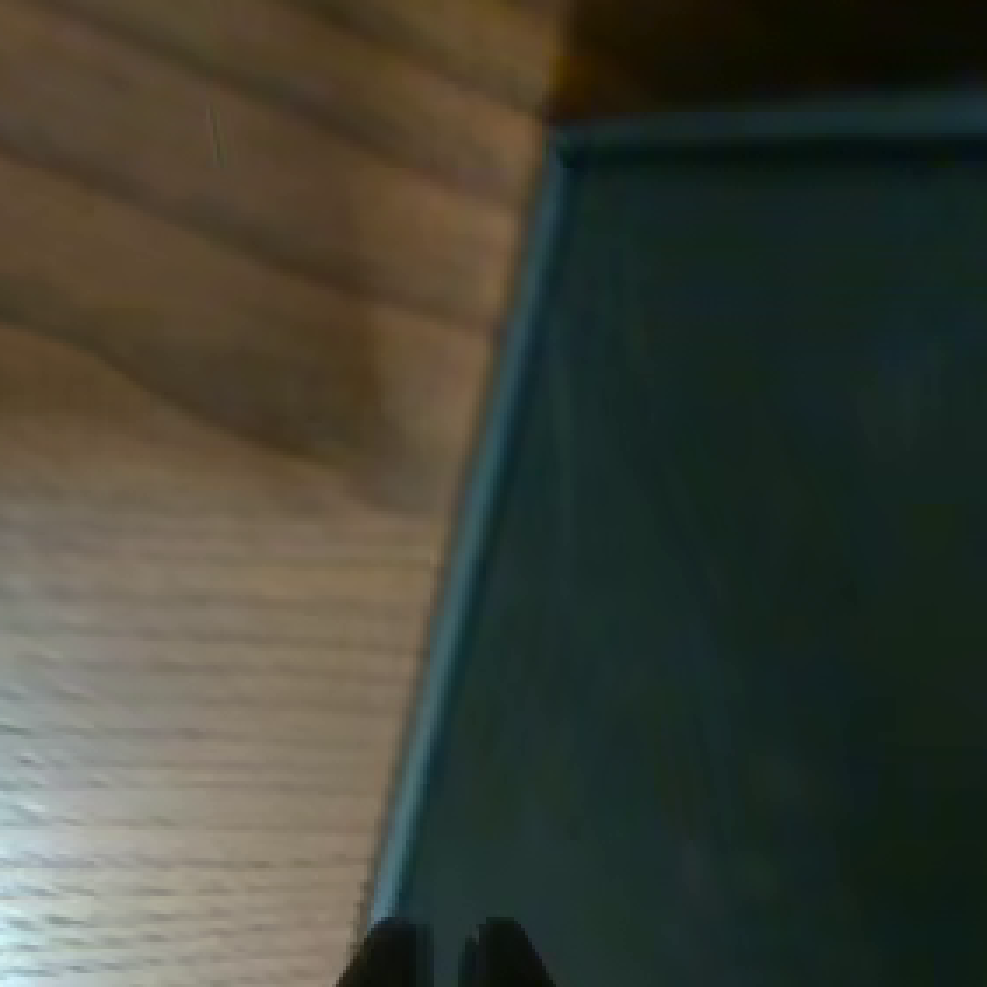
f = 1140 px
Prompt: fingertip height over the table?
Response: 4.9 centimetres

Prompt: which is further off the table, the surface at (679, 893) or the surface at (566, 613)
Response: the surface at (679, 893)

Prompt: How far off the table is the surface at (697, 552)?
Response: 4.3 centimetres

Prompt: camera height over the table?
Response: 11.8 centimetres

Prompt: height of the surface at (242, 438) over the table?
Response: 0.0 centimetres

